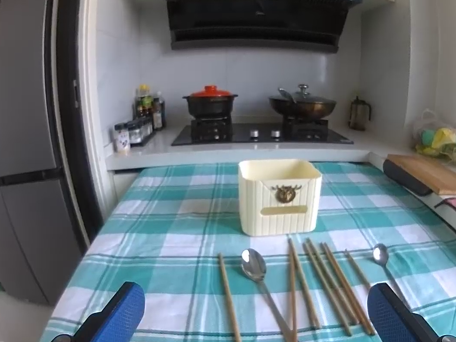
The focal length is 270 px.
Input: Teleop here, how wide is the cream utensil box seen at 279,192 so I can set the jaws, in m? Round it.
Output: Around 0.16 metres across.
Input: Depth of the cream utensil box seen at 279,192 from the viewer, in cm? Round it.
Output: That's 51 centimetres.
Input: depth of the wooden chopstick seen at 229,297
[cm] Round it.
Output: Looks like 40 centimetres.
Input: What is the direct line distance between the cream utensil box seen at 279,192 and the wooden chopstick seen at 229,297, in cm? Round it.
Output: ~22 centimetres
